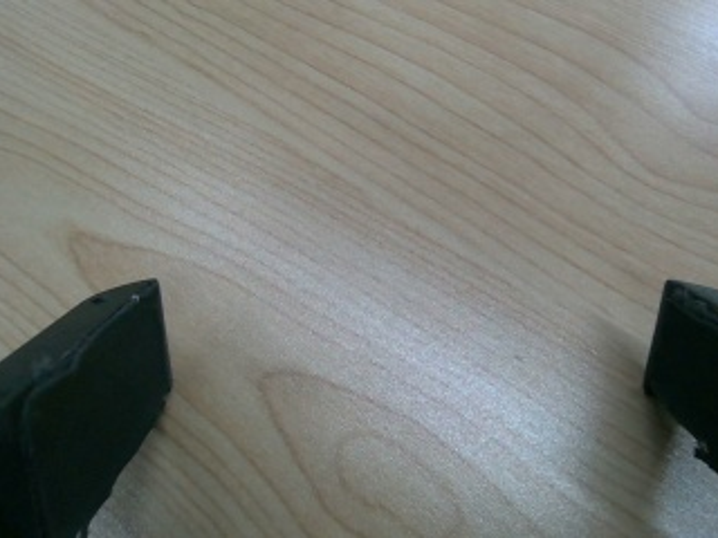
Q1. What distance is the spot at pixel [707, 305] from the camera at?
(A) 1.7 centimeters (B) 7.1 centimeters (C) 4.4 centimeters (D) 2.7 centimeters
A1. B

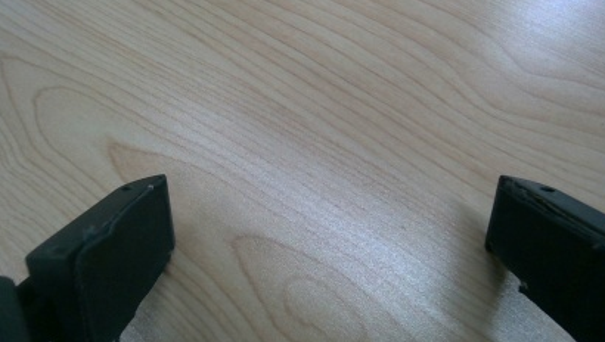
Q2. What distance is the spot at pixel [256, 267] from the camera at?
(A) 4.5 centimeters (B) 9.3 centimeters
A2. B

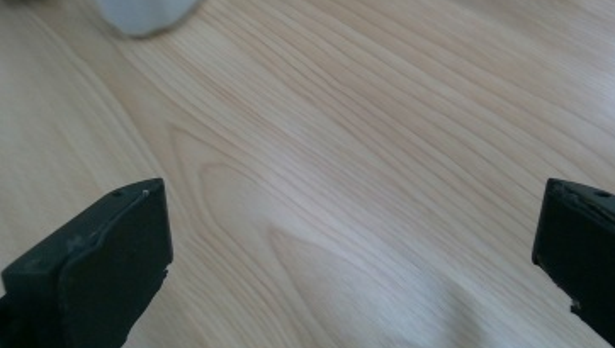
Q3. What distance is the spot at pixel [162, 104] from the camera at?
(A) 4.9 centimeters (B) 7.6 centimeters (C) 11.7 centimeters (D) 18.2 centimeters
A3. D

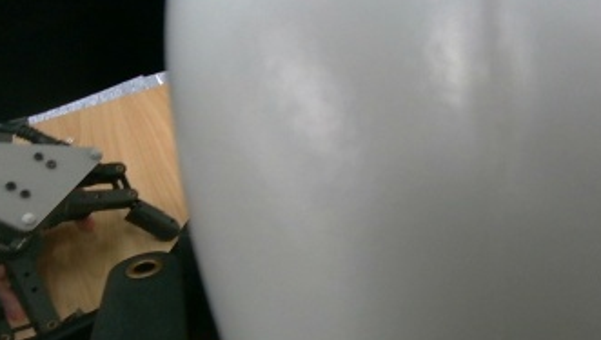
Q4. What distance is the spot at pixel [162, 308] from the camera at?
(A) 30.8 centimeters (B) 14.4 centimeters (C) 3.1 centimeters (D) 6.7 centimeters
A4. D

